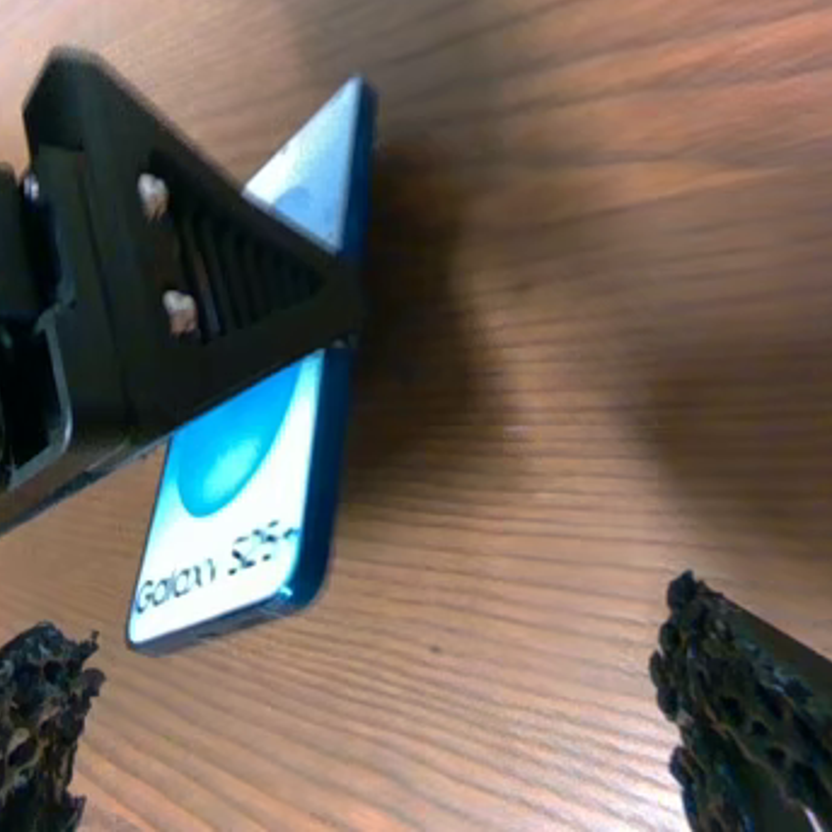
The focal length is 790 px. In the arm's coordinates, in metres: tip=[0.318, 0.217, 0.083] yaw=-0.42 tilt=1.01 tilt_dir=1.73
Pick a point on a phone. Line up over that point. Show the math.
Phone: at (238, 545)
Spot straight below the gripper: (634, 686)
Error right in the image: about -0.053 m
Error up in the image: about 0.026 m
Image right, in the arm's axes = (cos(yaw), sin(yaw)) = (cos(-0.42), sin(-0.42)) = (0.913, -0.408)
Image up, in the arm's axes = (-sin(yaw), cos(yaw)) = (0.408, 0.913)
Move = error right * image right + error up * image up = -0.053 * (0.913, -0.408) + 0.026 * (0.408, 0.913) = (-0.038, 0.045) m
Goal = tip + move = (0.318, 0.217) + (-0.038, 0.045) = (0.280, 0.262) m
Distance to move = sqrt((-0.038)^2 + 0.045^2) = 0.059 m
Already lined up (within 0.02 m)? 0.059 >= 0.02, so no
